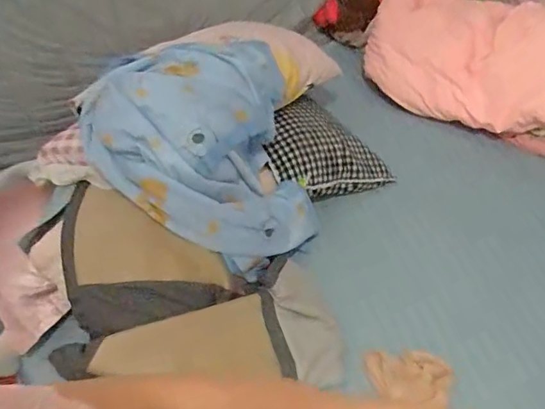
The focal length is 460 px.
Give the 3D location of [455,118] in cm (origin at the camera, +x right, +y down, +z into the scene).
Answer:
(59.2, -27.9, 150.2)

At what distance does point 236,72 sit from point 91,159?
0.37m

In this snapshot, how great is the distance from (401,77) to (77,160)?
3.129 feet

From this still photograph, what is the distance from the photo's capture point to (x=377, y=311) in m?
1.55

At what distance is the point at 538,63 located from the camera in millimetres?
1383

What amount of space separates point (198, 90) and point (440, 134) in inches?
36.92

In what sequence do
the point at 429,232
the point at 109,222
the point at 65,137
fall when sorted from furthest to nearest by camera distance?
the point at 429,232 > the point at 65,137 > the point at 109,222

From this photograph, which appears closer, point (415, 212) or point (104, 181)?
point (104, 181)

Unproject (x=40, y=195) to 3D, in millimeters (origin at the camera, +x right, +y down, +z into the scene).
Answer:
(-530, -20, 1061)

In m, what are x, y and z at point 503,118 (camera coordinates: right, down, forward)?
(0.703, -0.262, 1.412)

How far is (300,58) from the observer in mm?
1246

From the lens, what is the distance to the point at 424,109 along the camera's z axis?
1513 millimetres

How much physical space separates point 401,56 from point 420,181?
44.6cm

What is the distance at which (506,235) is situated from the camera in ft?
4.59

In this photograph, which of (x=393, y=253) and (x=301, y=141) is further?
(x=393, y=253)

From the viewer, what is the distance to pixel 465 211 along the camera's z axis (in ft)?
4.94

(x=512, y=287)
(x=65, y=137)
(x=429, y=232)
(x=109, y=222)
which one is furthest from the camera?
(x=429, y=232)

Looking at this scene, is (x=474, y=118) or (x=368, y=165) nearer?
(x=368, y=165)

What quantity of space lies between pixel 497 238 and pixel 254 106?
2.879 feet

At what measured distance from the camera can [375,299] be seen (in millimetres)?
1575

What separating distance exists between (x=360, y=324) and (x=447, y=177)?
0.57 metres

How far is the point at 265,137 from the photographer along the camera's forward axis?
1.11 m

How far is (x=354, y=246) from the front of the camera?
5.483 feet
